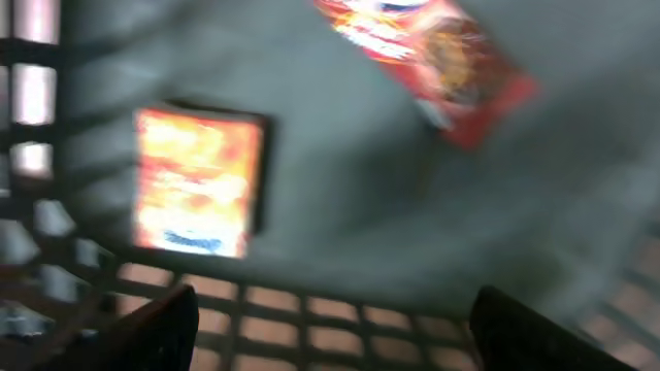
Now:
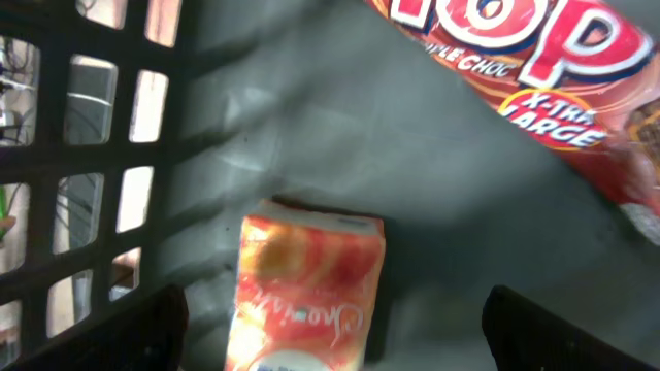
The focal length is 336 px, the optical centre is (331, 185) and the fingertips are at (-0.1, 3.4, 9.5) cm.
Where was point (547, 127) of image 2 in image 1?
[373, 43]
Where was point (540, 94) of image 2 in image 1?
[369, 17]
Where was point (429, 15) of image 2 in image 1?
out of view
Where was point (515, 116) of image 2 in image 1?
[352, 35]
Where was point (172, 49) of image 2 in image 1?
out of view
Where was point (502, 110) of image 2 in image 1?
[344, 30]
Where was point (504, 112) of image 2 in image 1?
[345, 32]
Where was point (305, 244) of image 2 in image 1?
[194, 129]
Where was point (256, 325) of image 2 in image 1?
[159, 196]
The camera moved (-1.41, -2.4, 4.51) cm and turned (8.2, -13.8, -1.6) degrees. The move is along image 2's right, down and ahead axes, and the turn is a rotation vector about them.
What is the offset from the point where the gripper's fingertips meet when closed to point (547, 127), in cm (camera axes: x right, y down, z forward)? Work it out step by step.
Same point in image 1: (373, 43)
Lens distortion: small
Without the rotation = (373, 43) rotated by (-8.2, 13.8, 1.6) degrees = (459, 93)
Parallax in x = 459 - 547 = -88 px
Pixels from centre = 459 - 331 = 128 px
Depth = (focal length · move right - pixels from centre · move ahead) / parallax = (336 · (-1.41) - 128 · 4.51) / (-88) = (-473.76 - 577.28) / (-88) = -1051.04 / (-88) = 11.9 cm
Right of the camera = (x - centre x) · depth / focal length = (547 - 331) · 11.9 / 336 = 7.7 cm
Down from the camera = (y - centre y) · depth / focal length = (127 - 185) · 11.9 / 336 = -2.1 cm
Offset = (right, down, depth) - fingertips = (7.7, -2.1, 11.9) - (-0.1, 3.4, 9.5) = (7.8, -5.5, 2.4) cm
Is that point where the fingertips would close? no
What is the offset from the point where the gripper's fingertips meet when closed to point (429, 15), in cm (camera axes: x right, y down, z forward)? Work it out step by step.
Same point in image 1: out of view, so can't triangulate
Depth ≈ 10.8 cm
Right of the camera = (x - centre x) · depth / focal length = (429 - 331) · 10.8 / 336 = 3.2 cm
Down from the camera = (y - centre y) · depth / focal length = (15 - 185) · 10.8 / 336 = -5.5 cm
Offset = (right, down, depth) - fingertips = (3.2, -5.5, 10.8) - (-0.1, 3.4, 9.5) = (3.3, -8.9, 1.3) cm
Is that point where the fingertips would close? no
